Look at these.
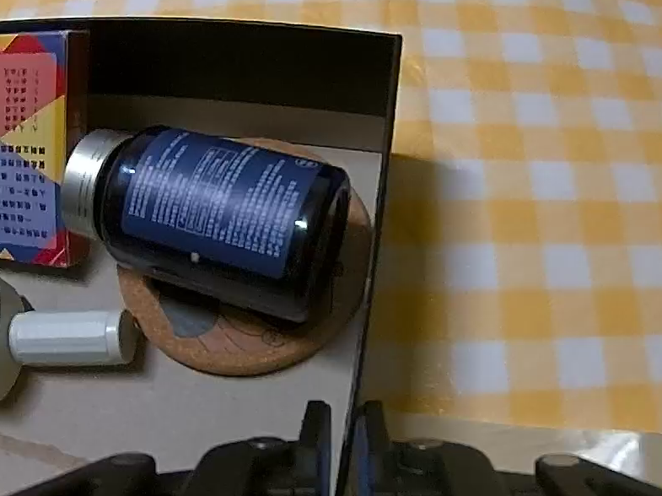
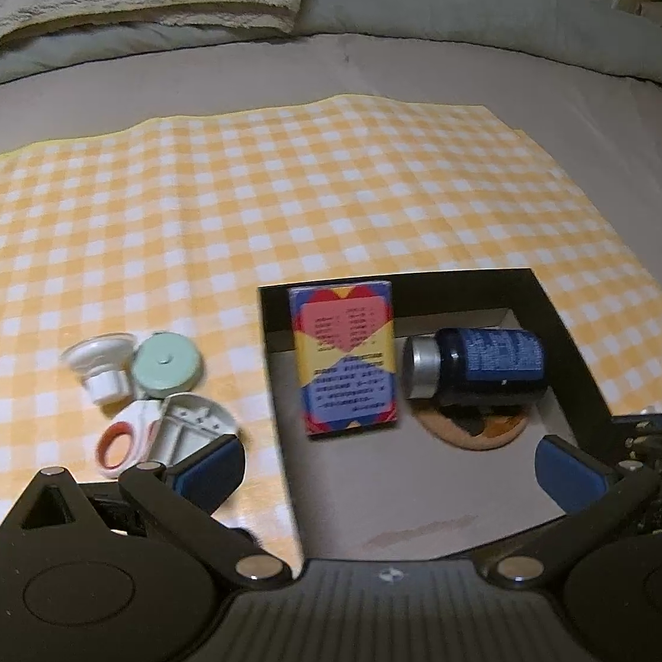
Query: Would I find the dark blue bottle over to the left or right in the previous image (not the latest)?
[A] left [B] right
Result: [A]
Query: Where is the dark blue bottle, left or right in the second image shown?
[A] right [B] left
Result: [A]
